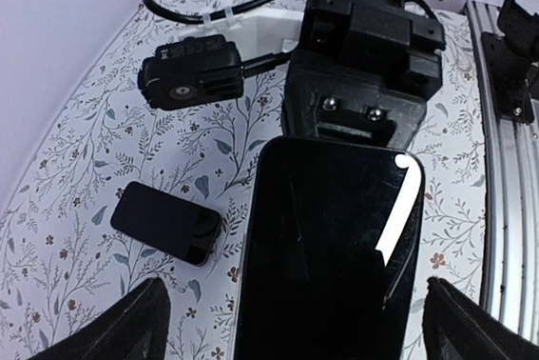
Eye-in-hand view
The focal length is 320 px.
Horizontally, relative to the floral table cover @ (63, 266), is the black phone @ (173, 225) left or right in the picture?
right

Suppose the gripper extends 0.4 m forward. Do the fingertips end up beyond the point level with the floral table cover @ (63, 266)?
Yep

